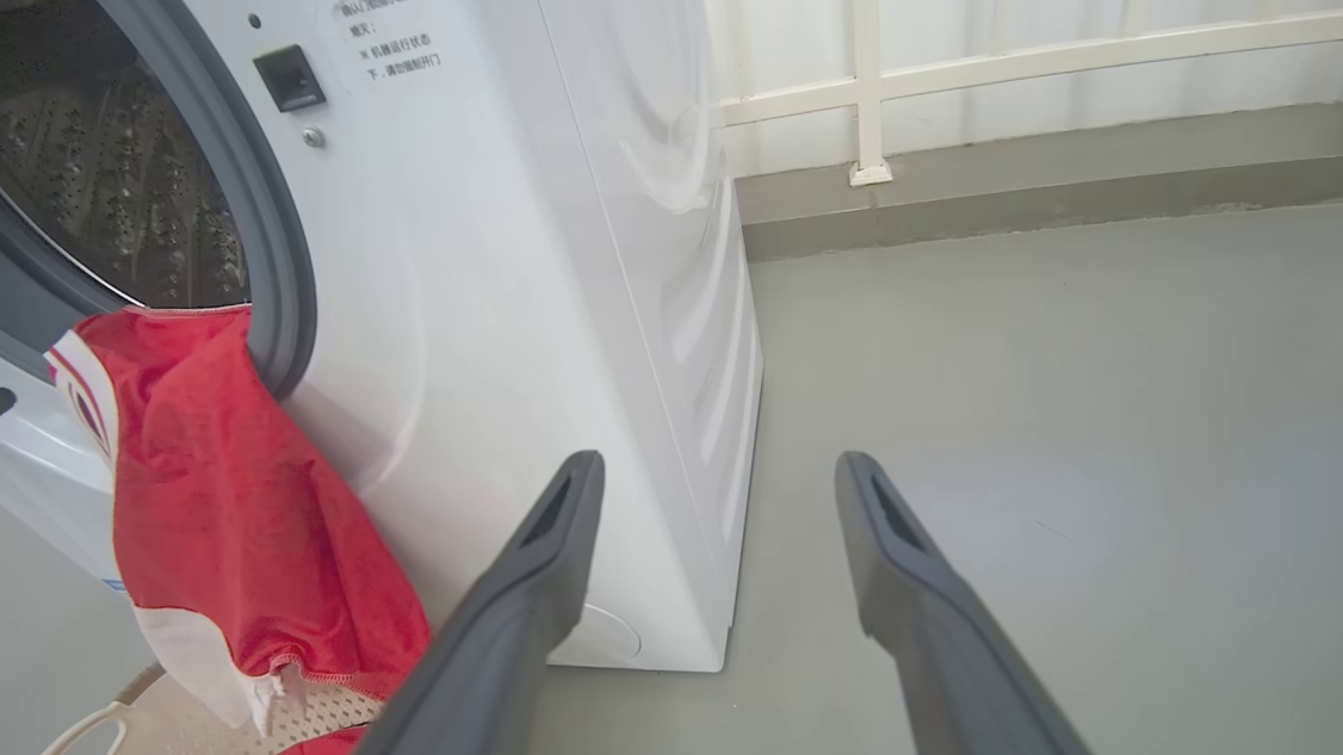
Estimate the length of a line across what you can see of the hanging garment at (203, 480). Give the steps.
Physical size ≈ 27.0 cm
Edges: (107, 314), (320, 684)
Size in pixels = √((320 − 107)² + (684 − 314)²) = 427 px
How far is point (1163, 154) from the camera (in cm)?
82.5
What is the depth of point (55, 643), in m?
0.627
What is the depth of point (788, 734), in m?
0.399
